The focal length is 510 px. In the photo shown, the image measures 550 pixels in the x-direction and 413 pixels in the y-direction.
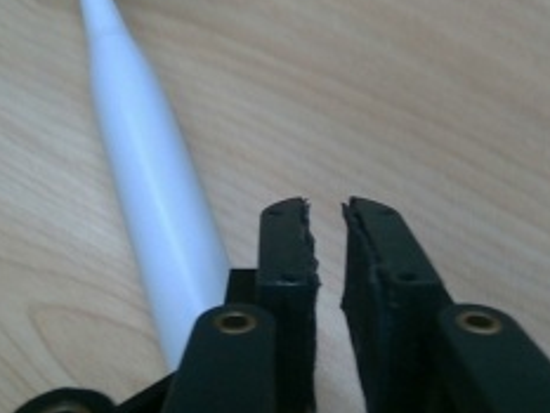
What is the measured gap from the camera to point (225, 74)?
0.624ft

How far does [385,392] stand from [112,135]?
0.119 meters

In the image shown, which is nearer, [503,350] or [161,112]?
[503,350]

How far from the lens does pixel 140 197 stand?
153 mm

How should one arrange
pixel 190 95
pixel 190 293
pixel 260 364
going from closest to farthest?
pixel 260 364 → pixel 190 293 → pixel 190 95

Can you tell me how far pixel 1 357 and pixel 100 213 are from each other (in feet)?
0.164

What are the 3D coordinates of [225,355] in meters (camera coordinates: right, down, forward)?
(-0.006, 0.018, 0.064)

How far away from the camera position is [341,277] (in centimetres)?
15.8

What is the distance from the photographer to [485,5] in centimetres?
20.8

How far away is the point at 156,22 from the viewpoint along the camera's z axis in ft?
0.659

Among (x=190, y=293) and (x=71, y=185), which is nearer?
(x=190, y=293)

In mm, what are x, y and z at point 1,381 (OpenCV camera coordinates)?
(-76, 49, 143)

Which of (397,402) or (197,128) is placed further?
(197,128)

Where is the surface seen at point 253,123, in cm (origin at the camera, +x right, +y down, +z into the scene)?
(-0.7, -2.9, 18.1)

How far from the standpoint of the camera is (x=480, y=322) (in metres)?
0.070

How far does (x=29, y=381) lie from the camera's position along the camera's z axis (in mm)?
143

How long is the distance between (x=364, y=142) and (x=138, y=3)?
107mm

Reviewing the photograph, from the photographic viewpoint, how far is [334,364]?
14.7cm

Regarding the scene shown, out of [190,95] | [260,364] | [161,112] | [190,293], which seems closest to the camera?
[260,364]

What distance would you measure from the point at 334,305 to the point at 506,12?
143mm

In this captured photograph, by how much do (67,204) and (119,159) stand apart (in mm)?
26

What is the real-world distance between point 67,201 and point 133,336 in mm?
51

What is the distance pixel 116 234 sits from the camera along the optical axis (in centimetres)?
16.3
